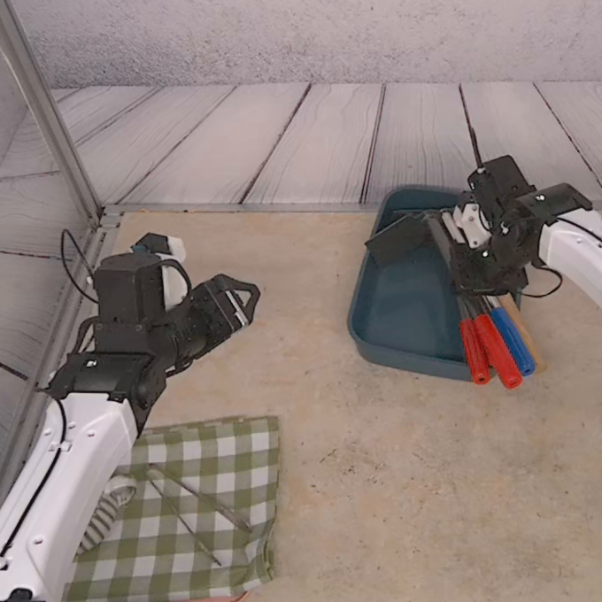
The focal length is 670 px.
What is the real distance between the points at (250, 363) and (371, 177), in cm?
41.1
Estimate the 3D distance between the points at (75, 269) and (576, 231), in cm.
91.7
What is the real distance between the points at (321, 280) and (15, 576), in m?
0.743
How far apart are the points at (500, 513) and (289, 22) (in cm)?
75.7
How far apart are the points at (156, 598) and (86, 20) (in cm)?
79.9
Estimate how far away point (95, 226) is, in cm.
125.8
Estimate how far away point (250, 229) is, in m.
1.216
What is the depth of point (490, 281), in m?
0.867
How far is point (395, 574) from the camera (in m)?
0.829
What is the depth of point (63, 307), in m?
1.156
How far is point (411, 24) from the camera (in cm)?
100.2
